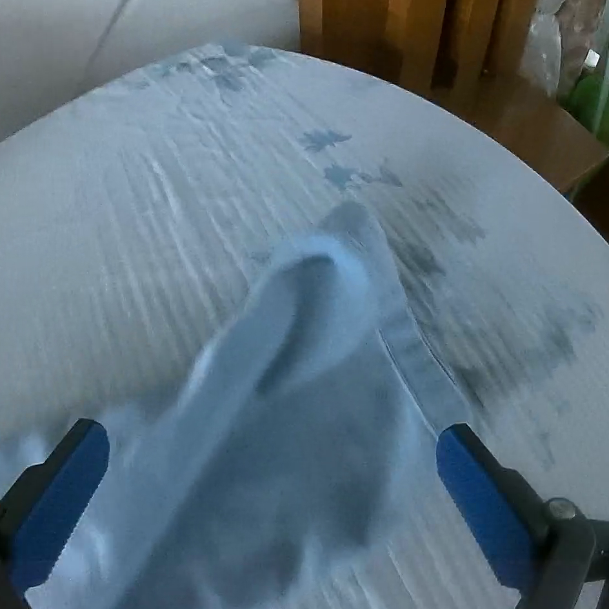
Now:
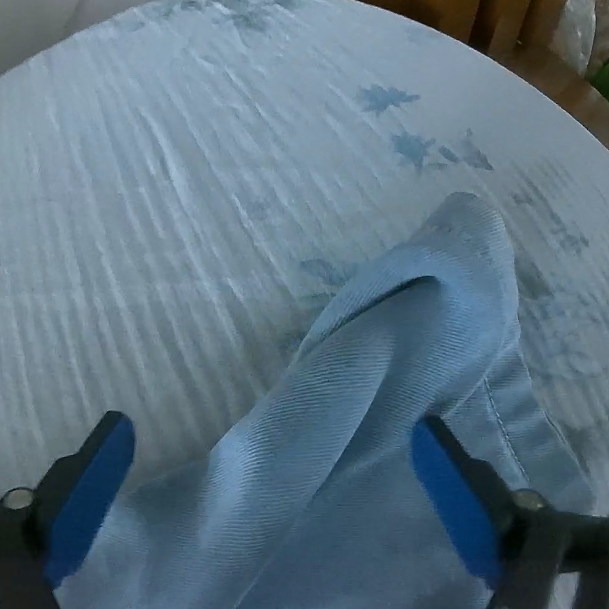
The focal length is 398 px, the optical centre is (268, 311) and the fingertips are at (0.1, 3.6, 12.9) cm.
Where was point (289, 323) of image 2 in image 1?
[242, 293]
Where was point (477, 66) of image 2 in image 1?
[404, 106]
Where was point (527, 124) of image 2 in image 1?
[441, 148]
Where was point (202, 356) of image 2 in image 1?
[188, 316]
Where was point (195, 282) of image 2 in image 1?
[184, 270]
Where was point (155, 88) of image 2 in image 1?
[156, 137]
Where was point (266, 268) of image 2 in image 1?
[229, 260]
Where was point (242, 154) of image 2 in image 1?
[217, 186]
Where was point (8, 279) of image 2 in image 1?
[50, 272]
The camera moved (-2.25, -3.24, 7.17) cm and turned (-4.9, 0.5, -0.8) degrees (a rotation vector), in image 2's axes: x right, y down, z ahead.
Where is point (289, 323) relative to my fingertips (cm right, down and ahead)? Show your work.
Match in image 1: (242, 293)
Lens distortion: small
Corrected for the turn = (242, 293) rotated by (4.9, -0.5, 0.8) degrees = (239, 258)
Shift in y = 258 - 323 = -65 px
Pixels from centre = 258 - 311 = -53 px
Depth = (focal length × move down - pixels from centre × move ahead) / shift = (398 × (-3.24) - (-53) × 7.17) / (-65) = (-1289.52 - (-380.01)) / (-65) = -909.51 / (-65) = 14.0 cm
Right of the camera = (x - centre x) × depth / focal length = (289 - 268) × 14.0 / 398 = 0.7 cm
Down from the camera = (y - centre y) × depth / focal length = (323 - 311) × 14.0 / 398 = 0.4 cm
From the fingertips = (right, down, depth) - fingertips = (0.7, 0.4, 14.0) - (0.1, 3.6, 12.9) = (0.6, -3.2, 1.1) cm
Would closing now pinch that exact spot? no
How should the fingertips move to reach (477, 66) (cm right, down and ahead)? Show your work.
Match in image 1: (404, 106)
Lens distortion: too large to triangulate
Estimated depth ≈ 19.5 cm
Right of the camera ≈ 13.6 cm
Down from the camera ≈ -16.0 cm
From the fingertips = (right, down, depth) - fingertips = (13.6, -16.0, 19.5) - (0.1, 3.6, 12.9) = (13.5, -19.6, 6.6) cm
Would closing now pinch that exact spot? no
